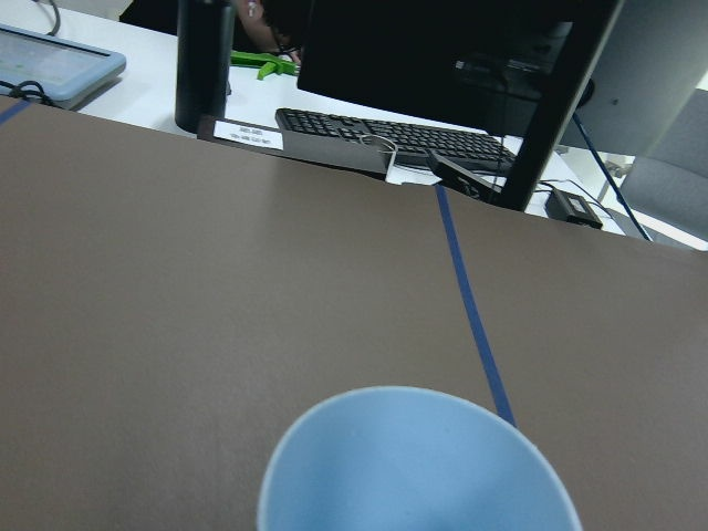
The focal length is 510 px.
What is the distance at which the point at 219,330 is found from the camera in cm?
29.8

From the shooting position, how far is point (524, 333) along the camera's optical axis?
370 mm

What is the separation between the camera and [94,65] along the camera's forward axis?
2.526ft

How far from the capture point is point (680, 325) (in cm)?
43.5

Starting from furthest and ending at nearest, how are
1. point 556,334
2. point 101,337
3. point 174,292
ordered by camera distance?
point 556,334, point 174,292, point 101,337

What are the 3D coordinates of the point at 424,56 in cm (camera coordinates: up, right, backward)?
(23.8, 8.0, -58.6)

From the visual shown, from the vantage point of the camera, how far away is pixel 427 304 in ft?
1.21

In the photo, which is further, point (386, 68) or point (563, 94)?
point (386, 68)

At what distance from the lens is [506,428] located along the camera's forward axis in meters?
0.19

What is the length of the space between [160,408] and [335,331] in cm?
11.5

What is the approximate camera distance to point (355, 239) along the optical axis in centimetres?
41.8

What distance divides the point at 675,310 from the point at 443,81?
0.35 meters

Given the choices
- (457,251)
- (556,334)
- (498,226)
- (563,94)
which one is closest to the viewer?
(556,334)

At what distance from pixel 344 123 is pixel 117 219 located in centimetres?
57.0

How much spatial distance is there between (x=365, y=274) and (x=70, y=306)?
0.19 metres

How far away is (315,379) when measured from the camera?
0.940 feet

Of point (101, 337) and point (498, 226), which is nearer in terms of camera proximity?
point (101, 337)

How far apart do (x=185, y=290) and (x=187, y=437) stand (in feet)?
0.35

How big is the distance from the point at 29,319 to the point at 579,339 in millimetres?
360

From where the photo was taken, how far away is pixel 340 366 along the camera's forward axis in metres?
0.30

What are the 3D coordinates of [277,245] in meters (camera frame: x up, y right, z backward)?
(0.014, -0.058, -0.383)

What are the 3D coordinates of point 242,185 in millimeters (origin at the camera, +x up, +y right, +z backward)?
(68, -97, -442)

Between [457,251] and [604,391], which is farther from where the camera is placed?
[457,251]
